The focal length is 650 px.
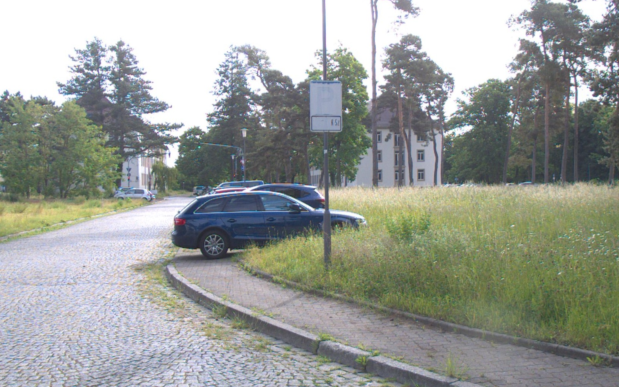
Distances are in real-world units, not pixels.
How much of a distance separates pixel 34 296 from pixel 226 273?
10.7 feet

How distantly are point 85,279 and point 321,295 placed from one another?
16.1 ft

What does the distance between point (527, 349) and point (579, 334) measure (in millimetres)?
485

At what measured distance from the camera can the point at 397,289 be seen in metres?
8.02

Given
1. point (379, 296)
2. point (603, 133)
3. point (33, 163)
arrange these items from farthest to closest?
1. point (33, 163)
2. point (603, 133)
3. point (379, 296)

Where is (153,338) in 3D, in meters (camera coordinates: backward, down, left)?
(-6.89, 1.46, 1.64)

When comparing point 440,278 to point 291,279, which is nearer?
point 440,278

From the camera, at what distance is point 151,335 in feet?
23.0

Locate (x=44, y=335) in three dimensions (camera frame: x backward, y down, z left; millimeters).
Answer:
(-6906, 1427, 2798)

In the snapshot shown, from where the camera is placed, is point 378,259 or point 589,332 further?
point 378,259

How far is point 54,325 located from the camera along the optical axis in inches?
300

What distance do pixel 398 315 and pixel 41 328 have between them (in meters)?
4.00

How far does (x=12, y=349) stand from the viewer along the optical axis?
6.28 meters

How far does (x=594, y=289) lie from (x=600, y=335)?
30.0 inches

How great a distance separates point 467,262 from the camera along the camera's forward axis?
27.9 feet

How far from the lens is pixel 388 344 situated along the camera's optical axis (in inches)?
250

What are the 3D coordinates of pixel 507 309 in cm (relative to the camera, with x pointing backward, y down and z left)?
(-679, 115, -207)

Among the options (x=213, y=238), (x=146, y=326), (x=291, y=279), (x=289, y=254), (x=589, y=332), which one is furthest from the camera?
(x=213, y=238)

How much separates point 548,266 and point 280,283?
14.0 ft

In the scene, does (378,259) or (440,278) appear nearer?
(440,278)

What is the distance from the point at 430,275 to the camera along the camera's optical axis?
8076mm

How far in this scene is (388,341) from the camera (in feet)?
21.3

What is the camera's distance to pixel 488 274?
25.3 ft
